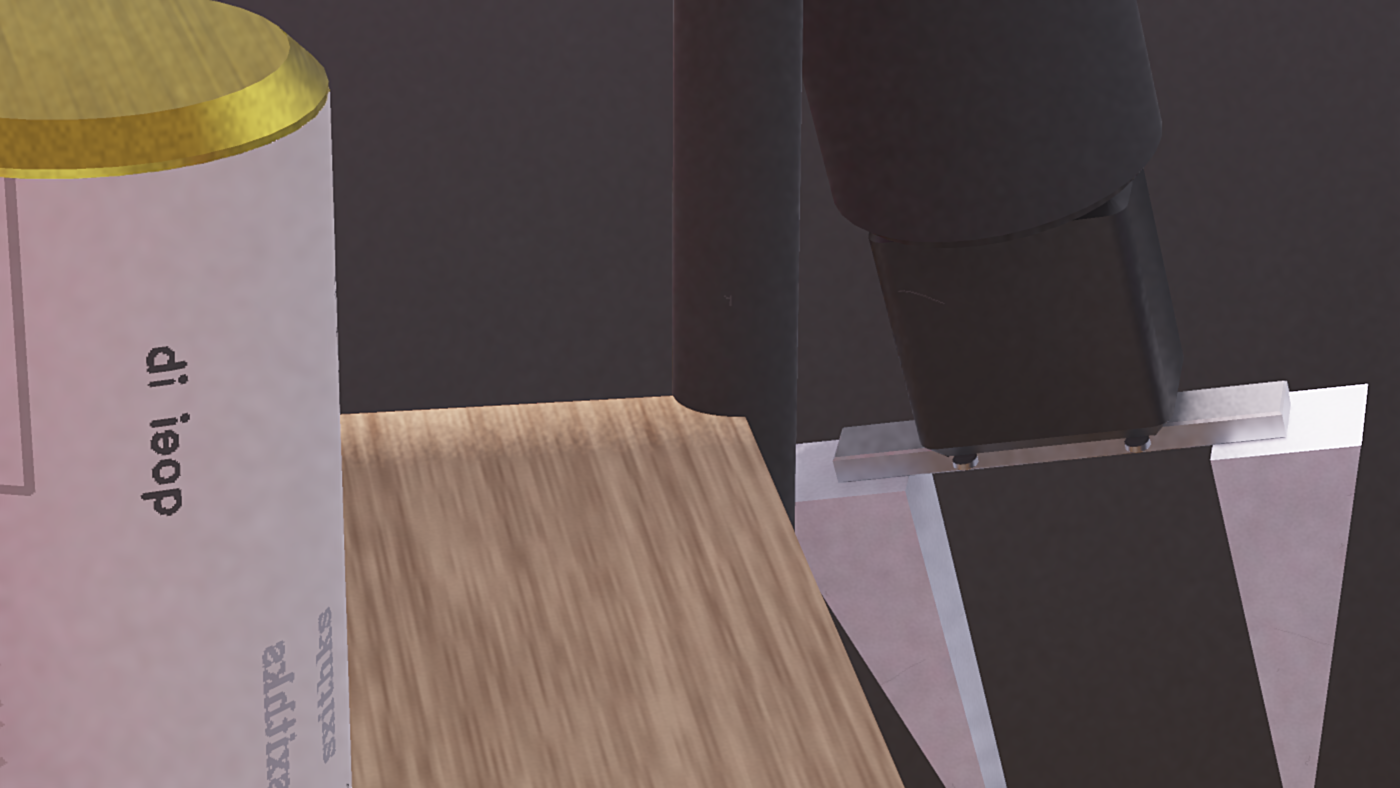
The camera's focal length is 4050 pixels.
Pixel (x=427, y=491) is at a depth of 65.7 cm.
The real-world distance between pixel (x=427, y=491) and pixel (x=785, y=523) is approximately 5.9 cm.
The z-distance from the camera to pixel (x=793, y=696) is 59.0 cm.
The estimated depth of pixel (x=353, y=396) from the camera is 101.7 cm.
The distance from pixel (x=793, y=696) to pixel (x=353, y=396) is 44.0 cm.
The distance between the lens and pixel (x=785, y=523) is 64.6 cm.
Pixel (x=969, y=767) has a depth from the camera of 82.8 cm.
